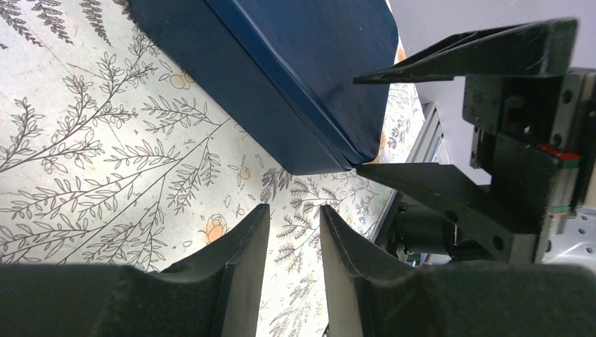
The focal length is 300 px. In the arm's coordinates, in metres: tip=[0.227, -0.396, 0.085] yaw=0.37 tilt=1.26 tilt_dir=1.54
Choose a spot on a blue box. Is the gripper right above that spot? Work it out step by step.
Blue box: at (274, 54)
Spot straight below the gripper: (206, 215)
Gap right in the picture ≈ -0.011 m, after correcting for the viewing angle (in raw pixels, the point is right of the landing spot)
Gap up in the picture ≈ 0.082 m
Picture right, in the arm's axes = (cos(yaw), sin(yaw)) = (cos(0.37), sin(0.37)) = (0.932, 0.362)
Picture up, in the arm's axes = (-sin(yaw), cos(yaw)) = (-0.362, 0.932)
Move = gap right × picture right + gap up × picture up = -0.011 × (0.932, 0.362) + 0.082 × (-0.362, 0.932) = (-0.040, 0.072) m
New position = tip + move = (0.227, -0.396) + (-0.040, 0.072) = (0.187, -0.324) m
Length of the move = √((-0.040)² + 0.072²) = 0.082 m
Lined up (within 0.02 m)? 0.082 ≥ 0.02, so no
